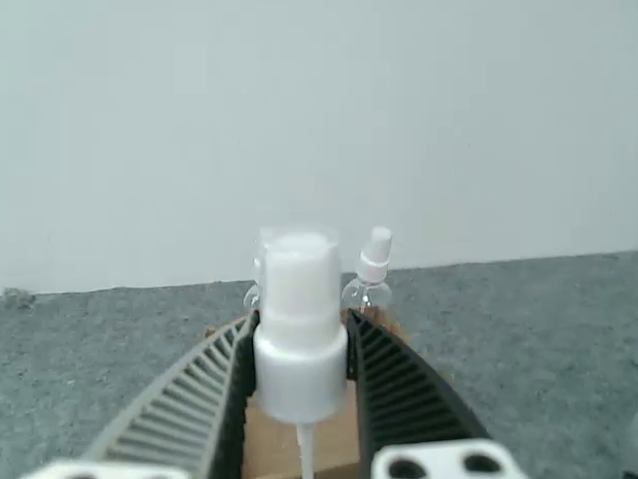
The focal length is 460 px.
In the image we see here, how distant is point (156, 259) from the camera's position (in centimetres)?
58.6

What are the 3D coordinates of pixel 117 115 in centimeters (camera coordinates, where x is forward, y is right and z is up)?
(50.5, -21.6, 13.3)

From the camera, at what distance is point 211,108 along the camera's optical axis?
515mm

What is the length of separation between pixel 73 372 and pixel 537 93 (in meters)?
0.58

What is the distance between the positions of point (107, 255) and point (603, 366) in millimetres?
563

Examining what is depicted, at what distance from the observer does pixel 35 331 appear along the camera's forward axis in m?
0.50

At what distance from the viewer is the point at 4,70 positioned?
46.8 centimetres

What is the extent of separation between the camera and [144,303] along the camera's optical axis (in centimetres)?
54.7

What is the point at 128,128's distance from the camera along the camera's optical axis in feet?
1.68

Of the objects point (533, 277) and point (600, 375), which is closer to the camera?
point (600, 375)

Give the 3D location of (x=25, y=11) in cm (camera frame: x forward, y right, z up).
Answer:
(44.5, -28.0, 21.7)

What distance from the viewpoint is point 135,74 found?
489 millimetres

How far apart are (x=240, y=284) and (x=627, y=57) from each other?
52.2 centimetres

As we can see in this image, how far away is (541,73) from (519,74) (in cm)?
2.6

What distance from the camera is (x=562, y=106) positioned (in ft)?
1.81

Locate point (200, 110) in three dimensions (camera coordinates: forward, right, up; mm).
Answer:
(514, -131, 141)

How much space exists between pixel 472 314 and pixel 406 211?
0.15m

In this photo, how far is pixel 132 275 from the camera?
590 mm

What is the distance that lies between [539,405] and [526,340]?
0.09 metres
